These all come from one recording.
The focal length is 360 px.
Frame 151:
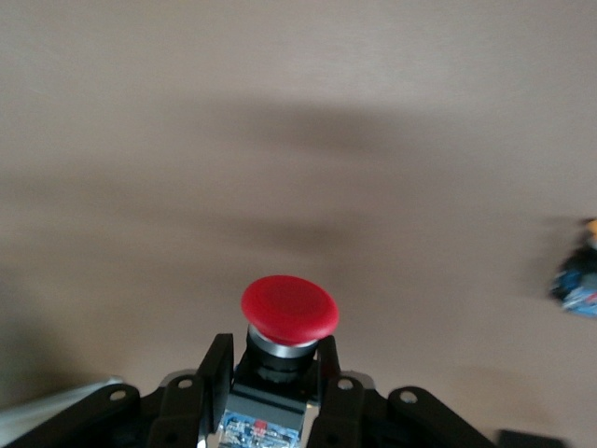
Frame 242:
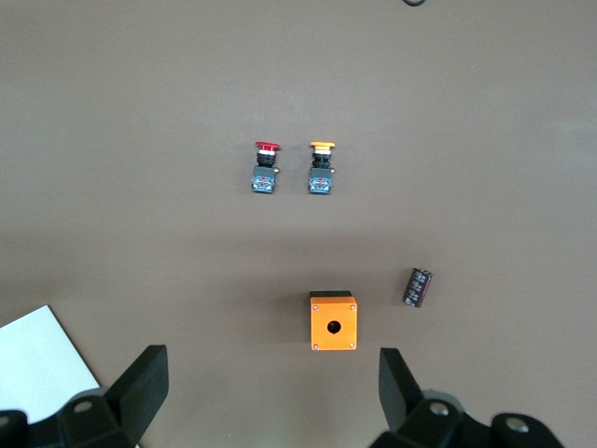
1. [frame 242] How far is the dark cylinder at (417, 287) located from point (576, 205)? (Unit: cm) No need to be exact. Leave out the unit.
31
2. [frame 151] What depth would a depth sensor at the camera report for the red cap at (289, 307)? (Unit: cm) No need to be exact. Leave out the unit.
14
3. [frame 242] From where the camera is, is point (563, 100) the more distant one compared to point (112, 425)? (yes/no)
yes
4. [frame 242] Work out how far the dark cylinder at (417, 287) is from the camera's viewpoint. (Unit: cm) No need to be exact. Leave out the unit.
60
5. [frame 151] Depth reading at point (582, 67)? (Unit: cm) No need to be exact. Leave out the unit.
27
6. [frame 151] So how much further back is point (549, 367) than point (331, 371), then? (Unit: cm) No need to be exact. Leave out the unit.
23
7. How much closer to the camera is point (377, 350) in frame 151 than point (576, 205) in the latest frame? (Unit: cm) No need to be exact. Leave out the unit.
23
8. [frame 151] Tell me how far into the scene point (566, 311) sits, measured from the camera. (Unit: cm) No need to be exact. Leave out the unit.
34
